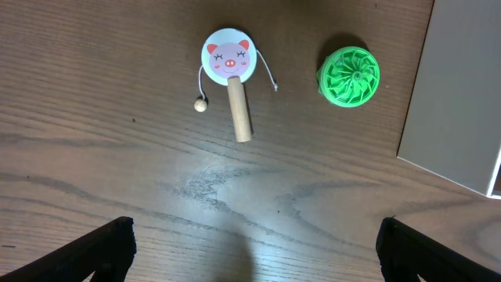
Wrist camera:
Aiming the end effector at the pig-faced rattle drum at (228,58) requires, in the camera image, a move up.
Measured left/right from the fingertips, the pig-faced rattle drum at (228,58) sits 2cm left.
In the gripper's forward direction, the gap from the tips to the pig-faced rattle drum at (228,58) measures 17cm.
